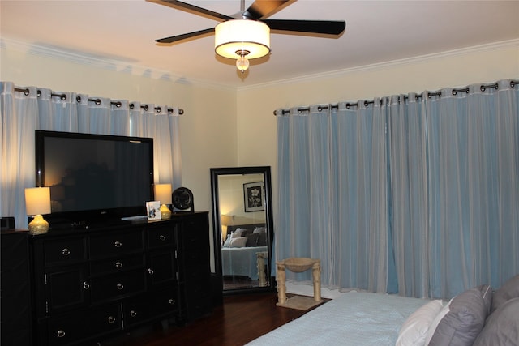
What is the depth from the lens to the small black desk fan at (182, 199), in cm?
484.0
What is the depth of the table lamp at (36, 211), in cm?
348.0
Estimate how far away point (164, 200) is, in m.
4.59
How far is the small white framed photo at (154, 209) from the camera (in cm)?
438.3
